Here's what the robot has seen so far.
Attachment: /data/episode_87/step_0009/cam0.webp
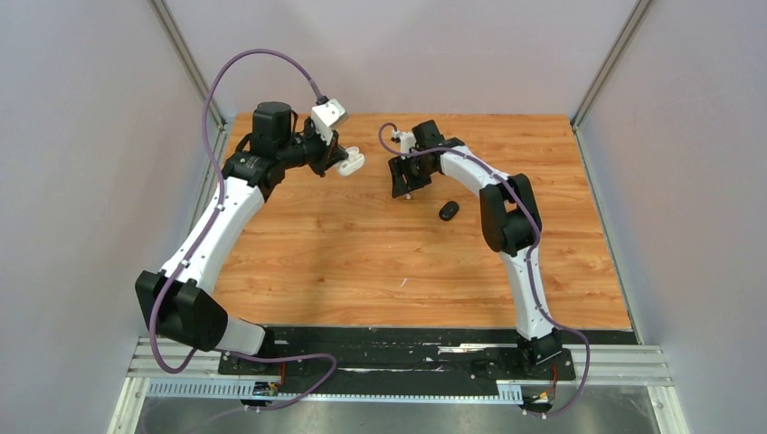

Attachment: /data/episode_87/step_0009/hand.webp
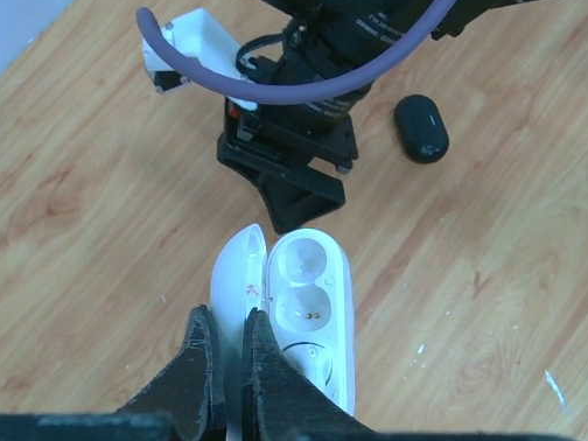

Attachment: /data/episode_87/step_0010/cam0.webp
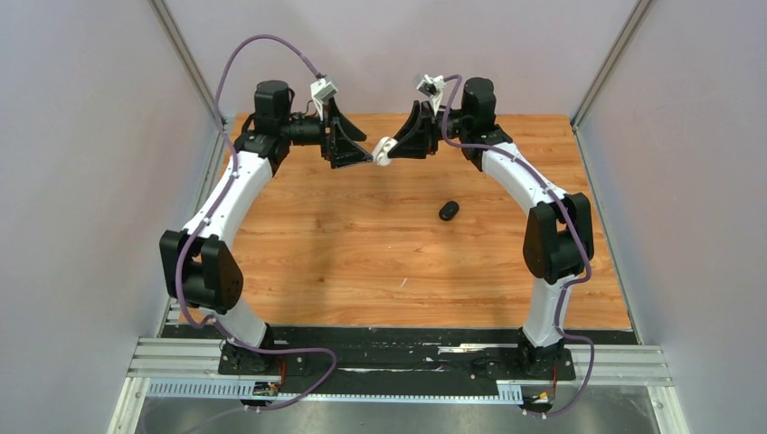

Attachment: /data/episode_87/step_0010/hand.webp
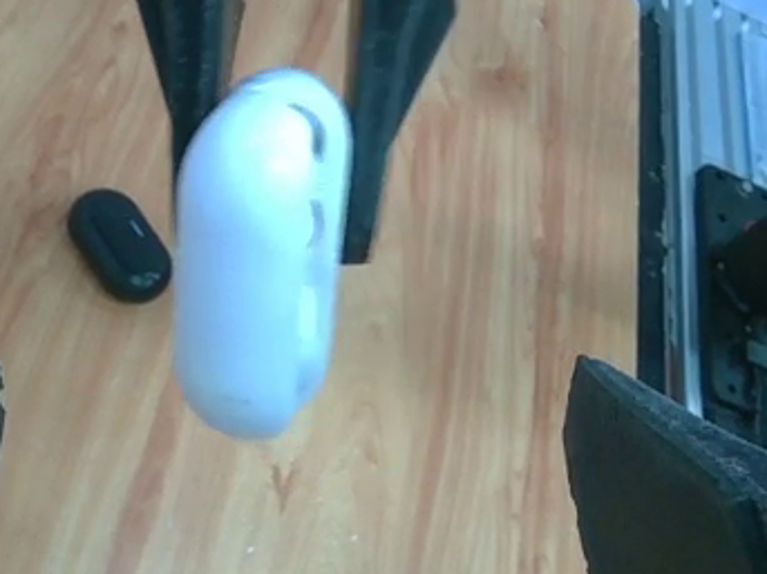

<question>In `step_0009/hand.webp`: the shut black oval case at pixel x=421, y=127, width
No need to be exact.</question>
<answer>Best guess: 4 centimetres.</answer>
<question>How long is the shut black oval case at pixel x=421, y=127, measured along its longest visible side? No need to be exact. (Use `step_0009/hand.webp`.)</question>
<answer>Somewhere around 6 centimetres.</answer>
